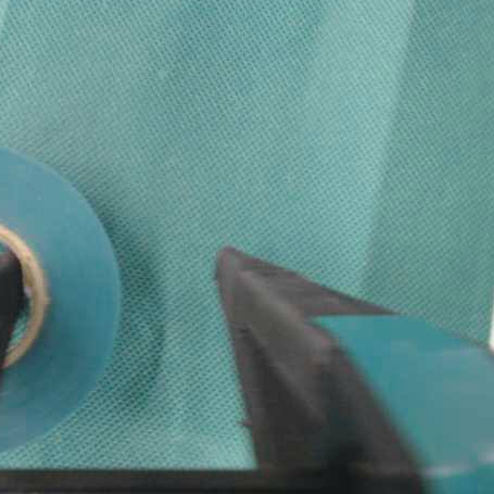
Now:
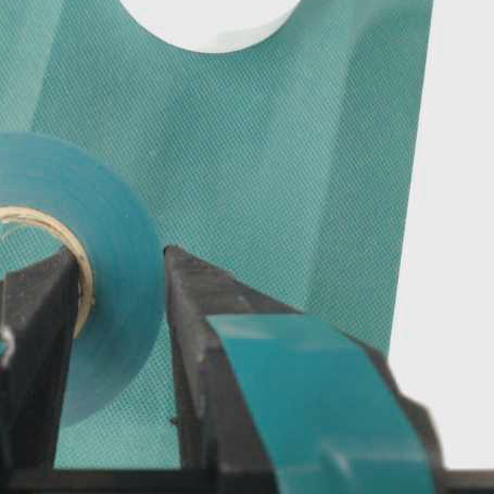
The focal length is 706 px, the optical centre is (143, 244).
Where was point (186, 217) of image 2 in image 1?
[211, 161]
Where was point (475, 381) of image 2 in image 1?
out of view
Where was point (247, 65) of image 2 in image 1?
out of view
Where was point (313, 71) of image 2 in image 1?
out of view
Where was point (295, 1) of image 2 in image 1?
out of view
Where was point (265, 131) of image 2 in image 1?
[316, 46]
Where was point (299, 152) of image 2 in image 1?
[360, 73]
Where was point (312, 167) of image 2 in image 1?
[377, 93]
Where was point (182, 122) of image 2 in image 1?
[206, 33]
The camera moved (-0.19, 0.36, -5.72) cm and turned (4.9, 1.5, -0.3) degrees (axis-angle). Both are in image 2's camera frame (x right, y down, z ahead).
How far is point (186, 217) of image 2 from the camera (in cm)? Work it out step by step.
In image 1: (211, 161)
Lens distortion: small
Without the rotation = (211, 161) rotated by (-4.9, -1.5, 0.3) degrees = (192, 222)
Parallax in x = 192 - 186 = 6 px, too small to triangulate
Depth by eye ≈ 24.4 cm
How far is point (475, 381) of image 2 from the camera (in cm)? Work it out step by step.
In image 1: out of view, so can't triangulate
Depth by eye ≈ 24.6 cm
